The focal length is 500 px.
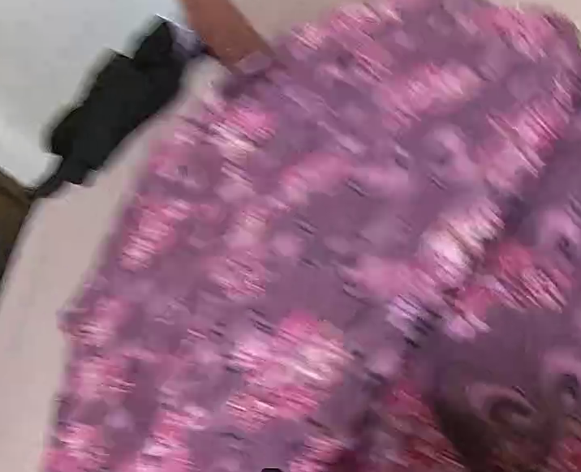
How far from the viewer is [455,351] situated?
0.599ft

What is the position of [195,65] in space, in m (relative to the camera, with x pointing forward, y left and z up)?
(0.792, 0.160, 0.281)

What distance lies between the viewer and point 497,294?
18.6 cm

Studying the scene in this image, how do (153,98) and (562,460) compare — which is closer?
(562,460)

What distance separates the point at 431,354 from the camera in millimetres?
188

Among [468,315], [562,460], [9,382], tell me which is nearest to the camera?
[562,460]

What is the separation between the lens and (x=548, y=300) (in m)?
0.171

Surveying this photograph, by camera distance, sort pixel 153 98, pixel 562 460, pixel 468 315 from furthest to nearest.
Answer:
pixel 153 98, pixel 468 315, pixel 562 460

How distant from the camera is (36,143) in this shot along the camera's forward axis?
4.516 feet

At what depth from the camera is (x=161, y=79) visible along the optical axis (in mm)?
752

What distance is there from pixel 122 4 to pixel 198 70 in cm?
41.7

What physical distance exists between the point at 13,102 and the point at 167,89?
0.795m

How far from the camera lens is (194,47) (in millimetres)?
790

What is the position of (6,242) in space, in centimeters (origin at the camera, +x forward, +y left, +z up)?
(128.6, 80.6, 3.0)

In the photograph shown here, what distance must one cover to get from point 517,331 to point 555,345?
0.055ft

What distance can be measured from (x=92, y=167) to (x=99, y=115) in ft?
0.280

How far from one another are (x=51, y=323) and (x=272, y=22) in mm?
489

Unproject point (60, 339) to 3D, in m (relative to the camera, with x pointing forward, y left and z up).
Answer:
(0.498, 0.249, -0.095)

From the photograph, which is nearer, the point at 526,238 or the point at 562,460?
the point at 562,460

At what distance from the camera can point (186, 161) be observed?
0.469 meters

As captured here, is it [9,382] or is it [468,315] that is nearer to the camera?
[468,315]

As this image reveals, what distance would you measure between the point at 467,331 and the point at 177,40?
72.9 centimetres

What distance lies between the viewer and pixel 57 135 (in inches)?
31.67
